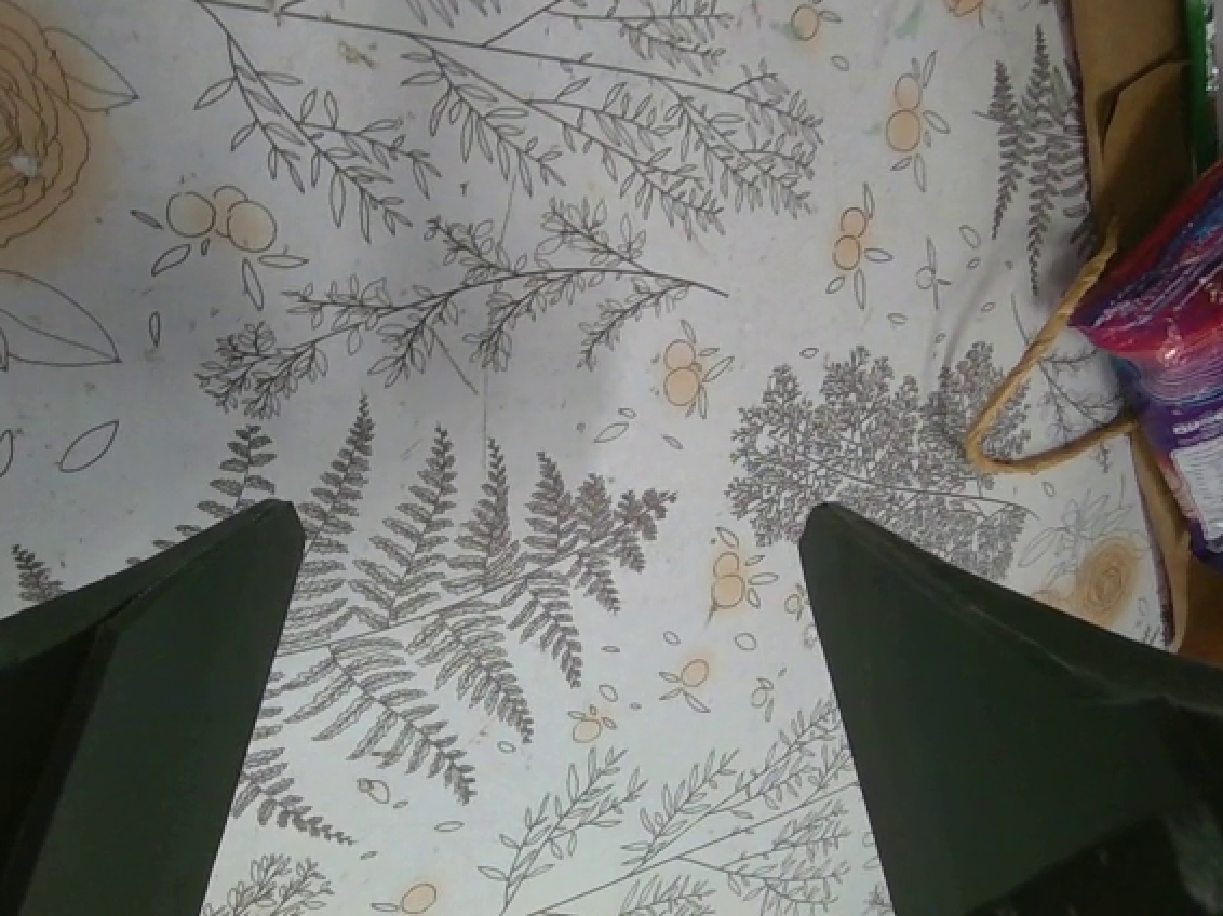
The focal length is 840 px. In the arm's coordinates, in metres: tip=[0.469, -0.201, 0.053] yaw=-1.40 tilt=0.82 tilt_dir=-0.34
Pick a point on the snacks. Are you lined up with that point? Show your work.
Snacks: at (1195, 348)
Spot straight below the gripper: (462, 466)
Offset right in the picture: about 0.223 m
Offset up in the picture: about 0.019 m
Picture right, in the arm's axes = (cos(yaw), sin(yaw)) = (cos(-1.40), sin(-1.40)) = (0.170, -0.985)
Picture up, in the arm's axes = (-sin(yaw), cos(yaw)) = (0.985, 0.170)
Move = offset right * picture right + offset up * picture up = 0.223 * (0.170, -0.985) + 0.019 * (0.985, 0.170) = (0.057, -0.216) m
Target = tip + move = (0.469, -0.201) + (0.057, -0.216) = (0.526, -0.417) m
Length of the move = sqrt(0.057^2 + (-0.216)^2) = 0.223 m
Lined up (within 0.02 m)? 0.223 >= 0.02, so no
